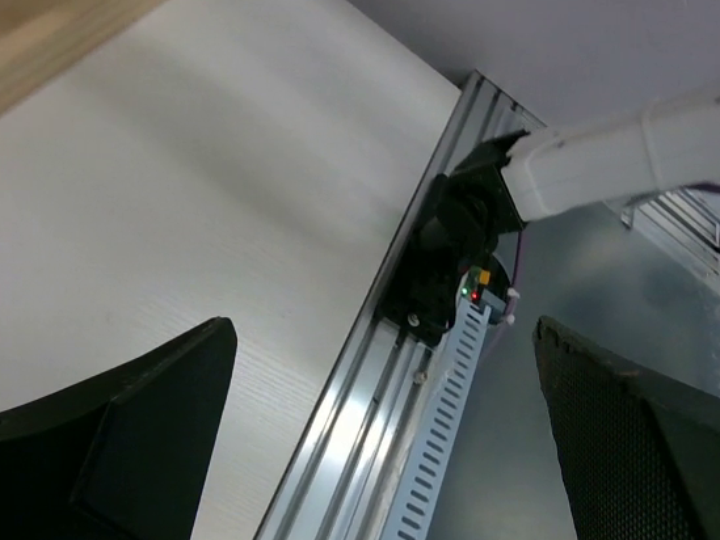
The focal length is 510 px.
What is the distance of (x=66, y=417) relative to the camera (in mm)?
80

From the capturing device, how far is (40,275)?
36.3cm

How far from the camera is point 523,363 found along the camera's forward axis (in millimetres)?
535

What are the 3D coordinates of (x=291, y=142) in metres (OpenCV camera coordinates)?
(-0.067, -0.127, 0.509)

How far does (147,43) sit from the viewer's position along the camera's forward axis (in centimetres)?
47.7

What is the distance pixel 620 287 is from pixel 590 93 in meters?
0.259

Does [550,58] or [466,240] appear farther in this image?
[550,58]

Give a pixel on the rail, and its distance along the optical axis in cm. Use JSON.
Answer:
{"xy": [382, 395], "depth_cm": 44.7}

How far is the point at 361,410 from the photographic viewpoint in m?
0.432

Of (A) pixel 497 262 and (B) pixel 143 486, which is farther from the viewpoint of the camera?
(A) pixel 497 262

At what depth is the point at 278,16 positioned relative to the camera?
1.866ft

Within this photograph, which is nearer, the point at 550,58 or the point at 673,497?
the point at 673,497

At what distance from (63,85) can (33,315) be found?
0.651ft

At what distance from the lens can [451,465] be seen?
45.1cm

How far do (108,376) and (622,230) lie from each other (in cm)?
74.6

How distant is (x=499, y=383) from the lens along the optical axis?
510 mm

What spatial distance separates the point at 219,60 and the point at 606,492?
20.27 inches

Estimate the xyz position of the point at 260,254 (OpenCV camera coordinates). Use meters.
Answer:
(-0.086, -0.013, 0.447)
